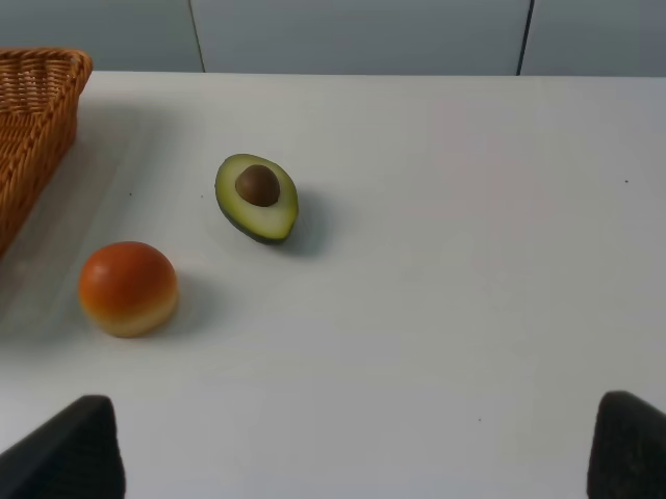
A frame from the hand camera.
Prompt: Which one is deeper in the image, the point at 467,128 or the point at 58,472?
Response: the point at 467,128

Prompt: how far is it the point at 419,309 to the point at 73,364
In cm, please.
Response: 22.5 centimeters

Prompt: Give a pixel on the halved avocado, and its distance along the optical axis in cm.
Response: 256,197, 44.4 centimeters

